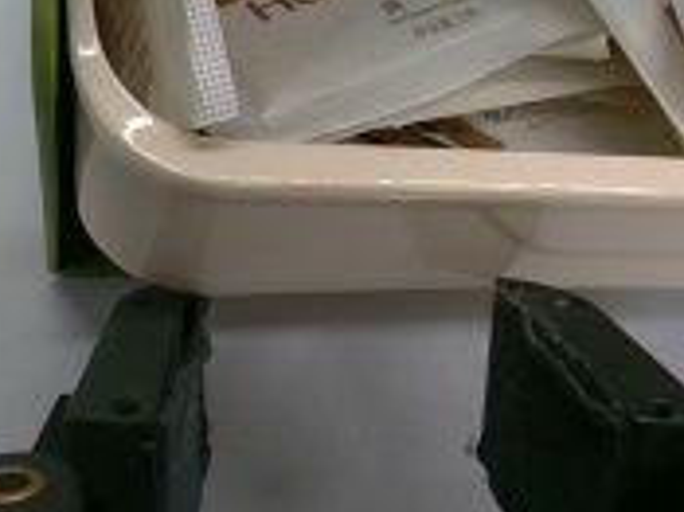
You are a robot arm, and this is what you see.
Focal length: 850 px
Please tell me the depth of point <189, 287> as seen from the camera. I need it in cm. 9.7 cm.
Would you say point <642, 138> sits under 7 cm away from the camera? Nope.
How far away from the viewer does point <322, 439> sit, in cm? 13.5 cm.
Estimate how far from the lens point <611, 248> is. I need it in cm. 10.2 cm.
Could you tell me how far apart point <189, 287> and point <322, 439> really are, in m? 0.048 m.
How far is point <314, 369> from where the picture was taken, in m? 0.143 m.
